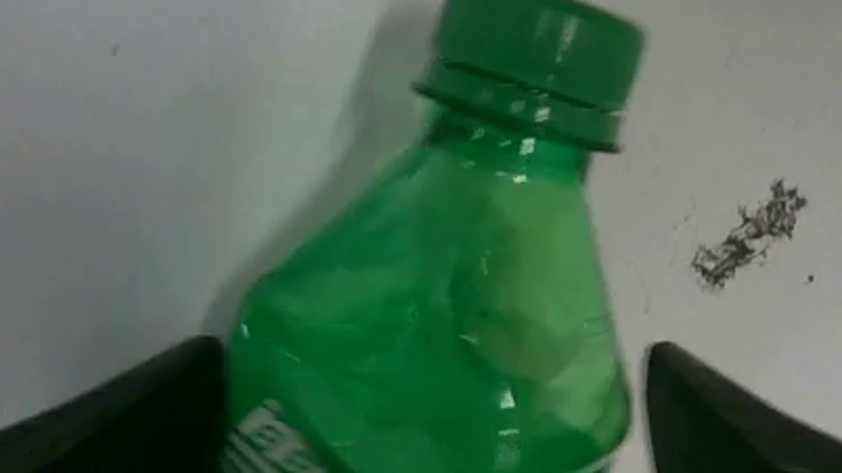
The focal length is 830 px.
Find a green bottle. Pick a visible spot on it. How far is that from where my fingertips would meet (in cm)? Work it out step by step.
Where the fingertips would meet: pixel (428, 357), depth ≈ 14.9 cm
Green bottle: pixel (430, 392), depth ≈ 10.7 cm
Ahead = object depth − fingertip depth = 10.7 − 14.9 = -4.2 cm
Right of the fingertips ≈ 0.2 cm
Down from the fingertips ≈ -0.1 cm
Distance = √(ahead² + right² + down²) = √((-4.2)² + 0.2² + (-0.1)²) = 4.2 cm
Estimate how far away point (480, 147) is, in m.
0.112
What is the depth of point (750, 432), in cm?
9.8
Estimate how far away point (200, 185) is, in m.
0.140
